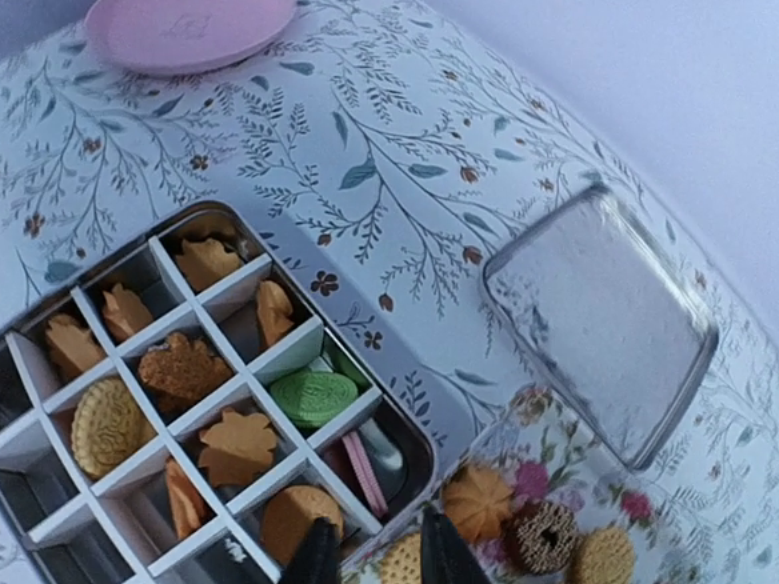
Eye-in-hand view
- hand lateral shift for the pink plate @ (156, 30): Left 20 cm.
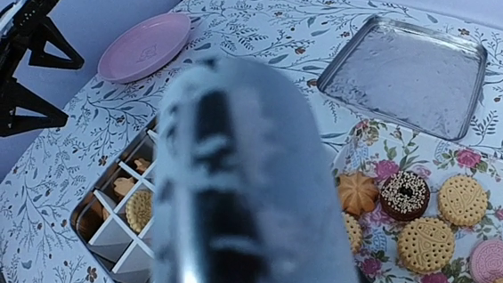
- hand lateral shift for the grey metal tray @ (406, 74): Right 15 cm.
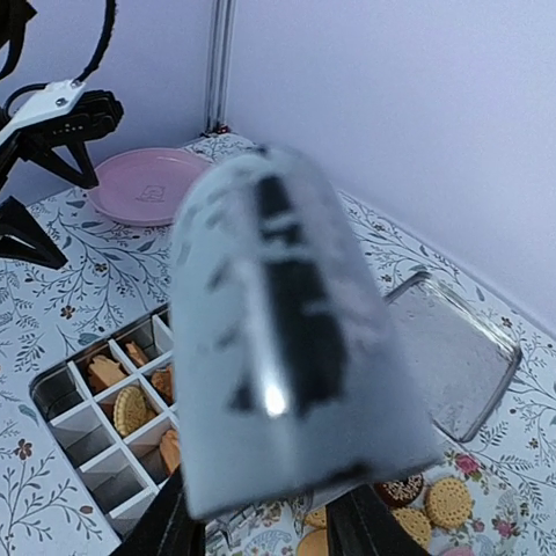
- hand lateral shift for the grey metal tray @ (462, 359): Right 24 cm.
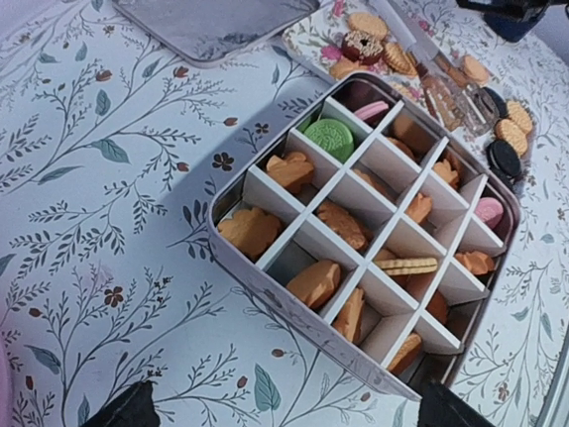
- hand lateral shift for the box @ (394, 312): Right 7 cm.
